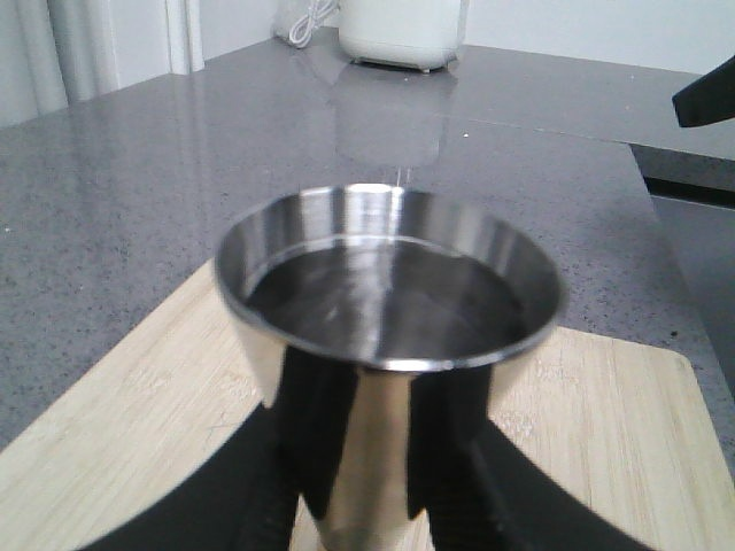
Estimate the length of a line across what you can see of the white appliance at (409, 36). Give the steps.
True size ≈ 20.5 cm
Edges: (339, 36), (463, 36)
Size in the image = 463 - 339 = 124 px
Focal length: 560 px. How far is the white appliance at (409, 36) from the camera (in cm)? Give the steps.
Distance = focal length * true size / size in the image = 560 * 20.5 / 124 = 92.6 cm
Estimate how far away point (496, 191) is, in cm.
53.3
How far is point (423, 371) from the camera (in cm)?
5.7
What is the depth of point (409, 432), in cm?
6.7
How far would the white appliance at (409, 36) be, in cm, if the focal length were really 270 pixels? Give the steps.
Distance = focal length * true size / size in the image = 270 * 20.5 / 124 = 44.6 cm
